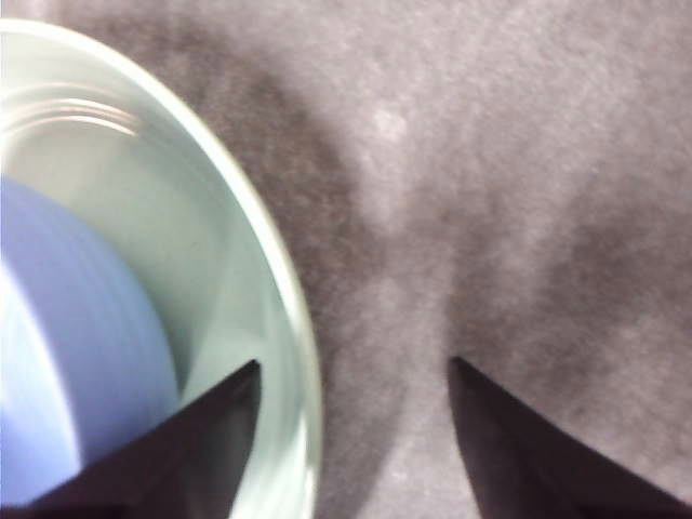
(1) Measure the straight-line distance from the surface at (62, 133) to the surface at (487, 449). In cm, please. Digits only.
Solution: 14.8
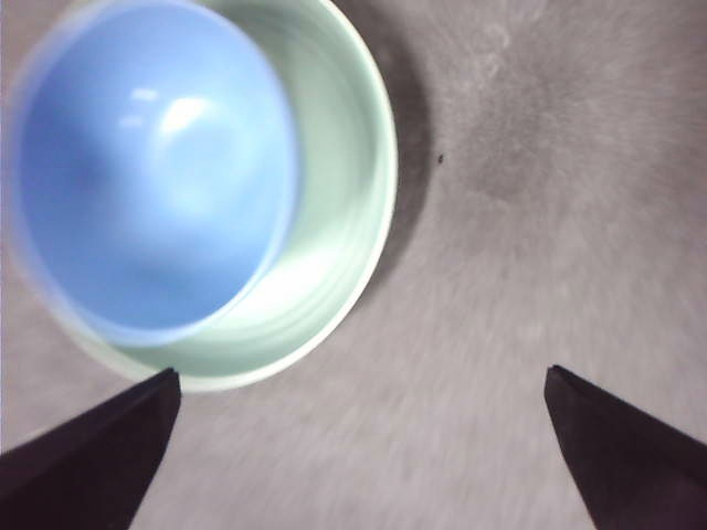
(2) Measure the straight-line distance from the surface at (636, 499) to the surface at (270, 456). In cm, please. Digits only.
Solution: 20.5
